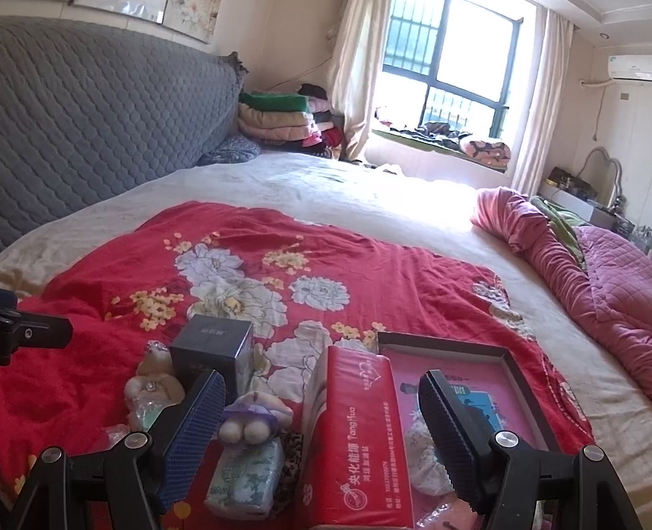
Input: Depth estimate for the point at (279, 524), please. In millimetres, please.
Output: around 202 millimetres
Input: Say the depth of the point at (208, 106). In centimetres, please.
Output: around 141.4 centimetres
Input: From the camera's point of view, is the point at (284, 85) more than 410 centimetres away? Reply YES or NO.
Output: NO
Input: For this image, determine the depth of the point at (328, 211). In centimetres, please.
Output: around 97.6 centimetres
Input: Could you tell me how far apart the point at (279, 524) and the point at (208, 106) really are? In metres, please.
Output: around 1.675 metres
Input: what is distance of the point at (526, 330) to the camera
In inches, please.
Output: around 21.9 inches
